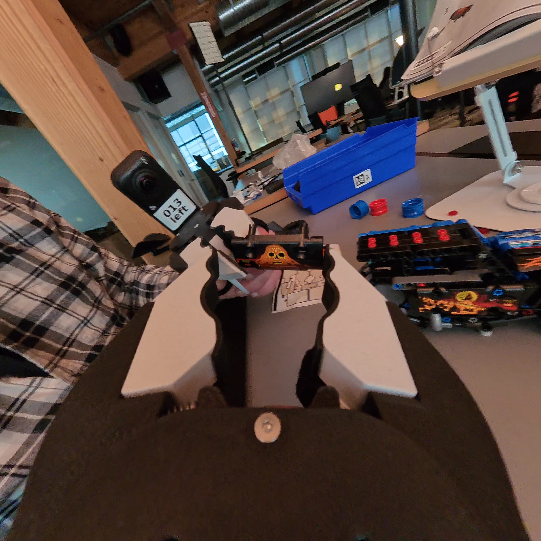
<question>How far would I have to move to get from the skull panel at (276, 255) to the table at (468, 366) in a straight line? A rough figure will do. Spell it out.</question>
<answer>Seventeen centimetres.</answer>
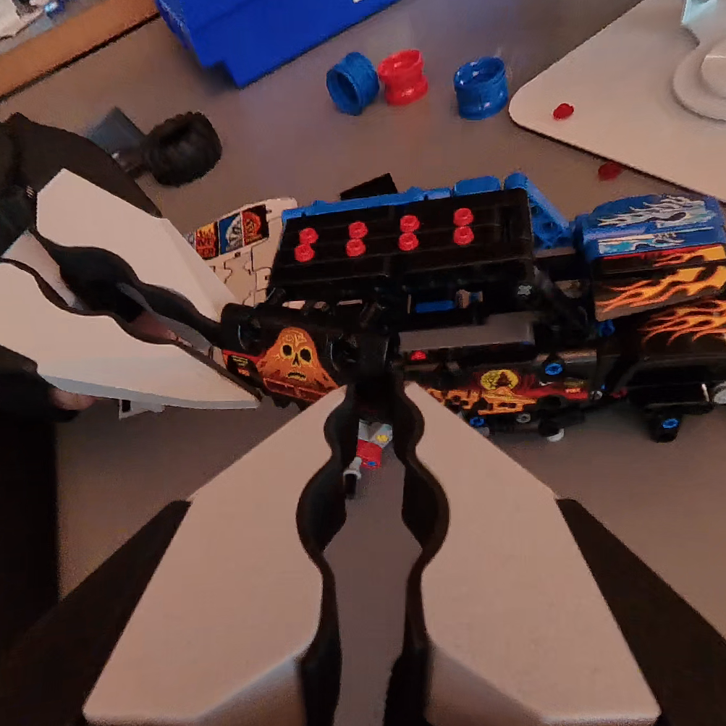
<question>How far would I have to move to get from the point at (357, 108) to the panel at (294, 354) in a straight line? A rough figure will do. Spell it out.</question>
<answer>Thirty-one centimetres.</answer>
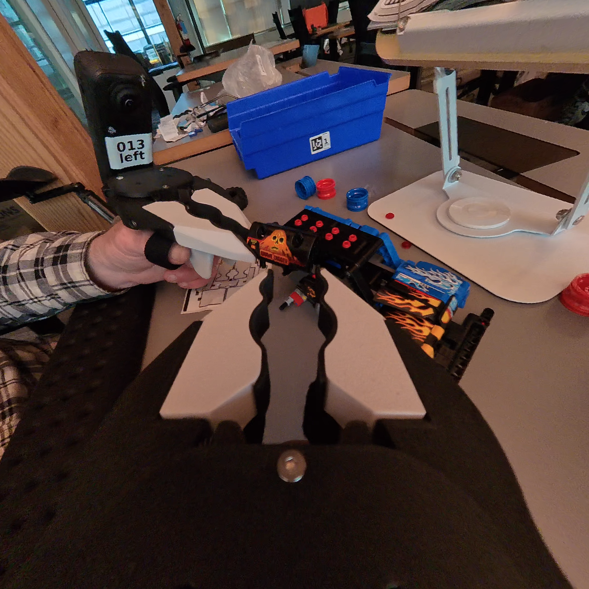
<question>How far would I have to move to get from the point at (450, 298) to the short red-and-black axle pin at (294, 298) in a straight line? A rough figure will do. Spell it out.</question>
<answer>Thirteen centimetres.</answer>
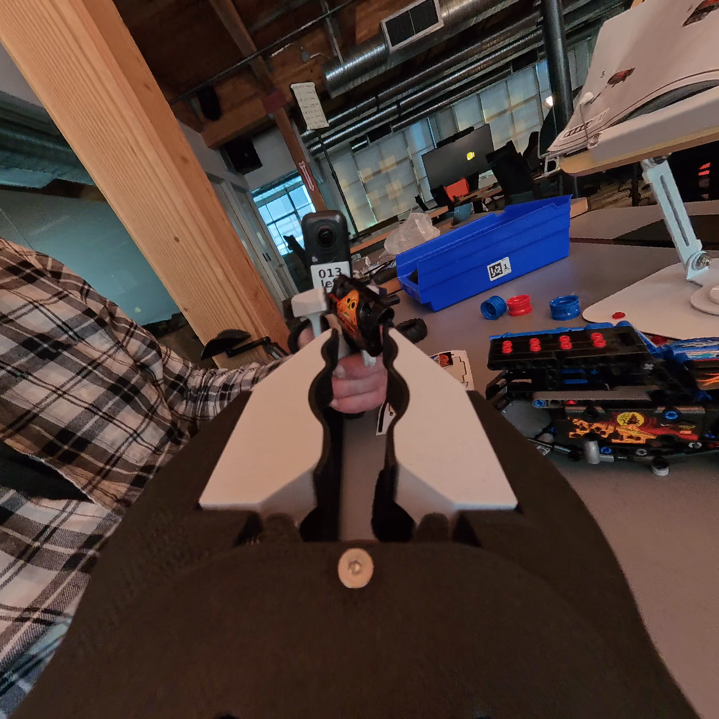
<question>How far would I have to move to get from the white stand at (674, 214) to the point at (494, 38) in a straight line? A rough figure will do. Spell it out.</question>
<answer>Six hundred eighty-seven centimetres.</answer>
